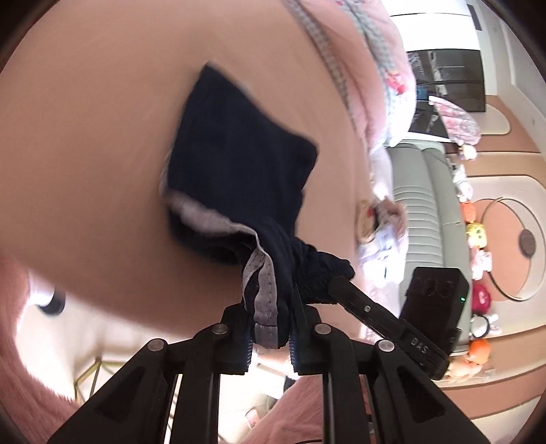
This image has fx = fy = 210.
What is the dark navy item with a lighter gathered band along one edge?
It looks like a piece of clothing.
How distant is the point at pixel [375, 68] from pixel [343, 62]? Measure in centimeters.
about 13.3 cm
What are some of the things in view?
Dark cloth, black gripper, sofa, pink fabric, colourful toys
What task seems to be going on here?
The gripper seems to be handling a garment, perhaps to fold it or move it.
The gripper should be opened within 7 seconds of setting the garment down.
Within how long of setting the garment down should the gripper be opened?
It should be opened within 7 seconds.
